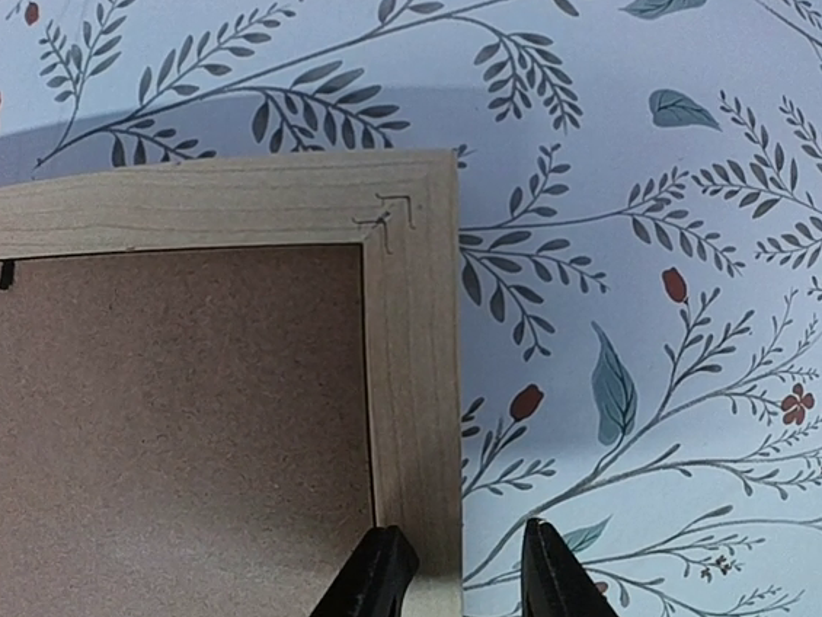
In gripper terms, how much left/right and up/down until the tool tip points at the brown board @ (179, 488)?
2.5 in to the left / 0.2 in up

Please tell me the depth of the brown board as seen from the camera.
3.8 in

